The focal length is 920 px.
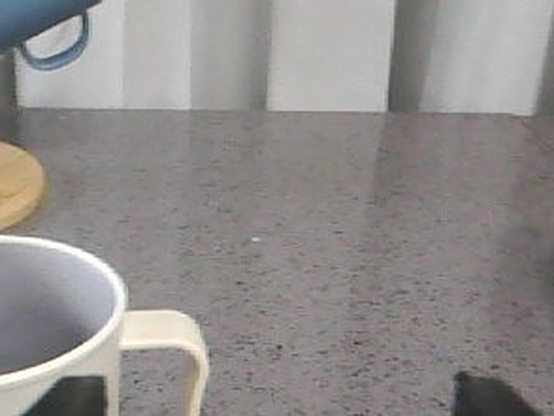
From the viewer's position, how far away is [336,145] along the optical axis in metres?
0.644

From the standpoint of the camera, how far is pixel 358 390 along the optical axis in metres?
0.392

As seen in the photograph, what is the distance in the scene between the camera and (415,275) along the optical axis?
1.590 feet

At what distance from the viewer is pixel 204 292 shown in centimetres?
45.9

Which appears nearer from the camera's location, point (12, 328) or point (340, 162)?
point (12, 328)

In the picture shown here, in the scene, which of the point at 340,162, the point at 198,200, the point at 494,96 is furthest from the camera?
the point at 494,96

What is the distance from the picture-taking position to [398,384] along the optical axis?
39.8 cm

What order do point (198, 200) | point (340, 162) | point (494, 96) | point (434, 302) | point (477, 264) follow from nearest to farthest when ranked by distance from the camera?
1. point (434, 302)
2. point (477, 264)
3. point (198, 200)
4. point (340, 162)
5. point (494, 96)

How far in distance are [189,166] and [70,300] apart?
0.303 metres

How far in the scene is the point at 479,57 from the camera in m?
0.703

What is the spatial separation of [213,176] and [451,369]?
0.231 m

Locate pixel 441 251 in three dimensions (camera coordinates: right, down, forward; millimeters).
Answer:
(92, 24, 513)

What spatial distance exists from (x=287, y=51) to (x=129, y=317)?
17.22 inches

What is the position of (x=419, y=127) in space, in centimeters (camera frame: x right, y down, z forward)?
(10.6, -6.0, 68.5)

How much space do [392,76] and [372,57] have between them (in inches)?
1.33

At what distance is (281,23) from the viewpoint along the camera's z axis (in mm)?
677

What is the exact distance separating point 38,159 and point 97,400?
19.96 inches

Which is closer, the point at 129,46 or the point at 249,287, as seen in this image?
the point at 249,287

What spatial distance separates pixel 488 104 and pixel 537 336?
31.9 cm

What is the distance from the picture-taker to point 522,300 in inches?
18.48

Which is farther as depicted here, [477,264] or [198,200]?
[198,200]

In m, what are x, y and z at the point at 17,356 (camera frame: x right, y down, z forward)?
(-0.088, 0.050, 0.314)

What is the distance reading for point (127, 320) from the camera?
0.908 ft
